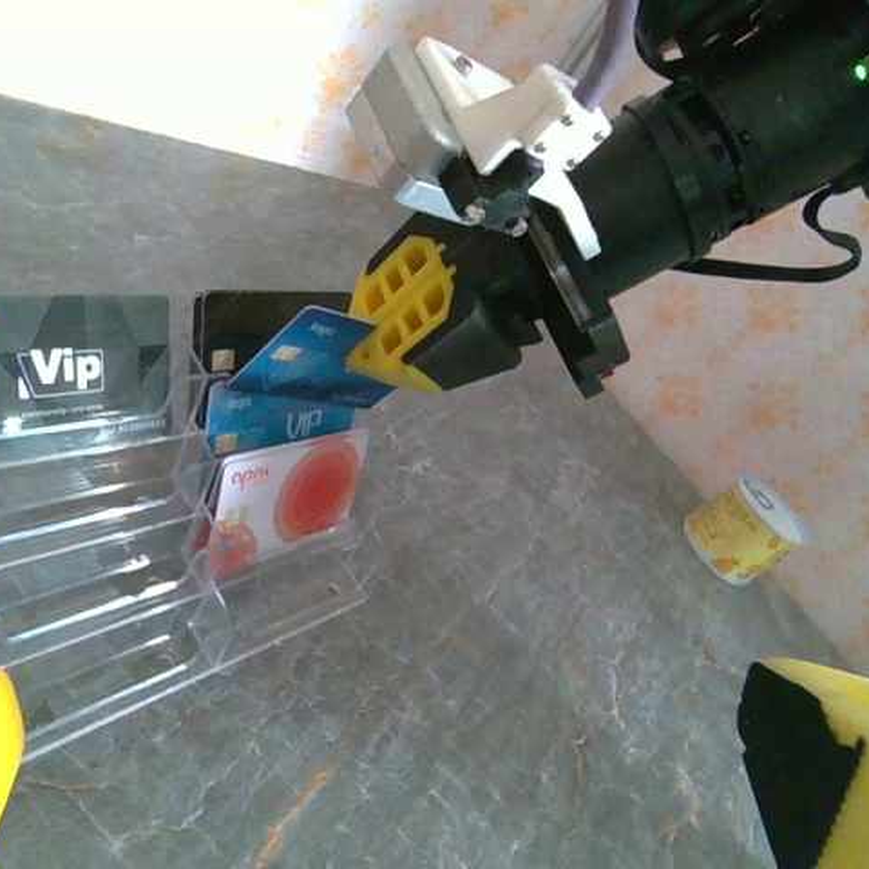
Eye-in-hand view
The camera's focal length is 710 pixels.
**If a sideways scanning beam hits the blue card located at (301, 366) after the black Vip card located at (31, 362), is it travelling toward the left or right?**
right

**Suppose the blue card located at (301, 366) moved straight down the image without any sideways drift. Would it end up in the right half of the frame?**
no

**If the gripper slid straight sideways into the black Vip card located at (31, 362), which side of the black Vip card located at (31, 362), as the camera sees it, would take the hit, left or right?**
right

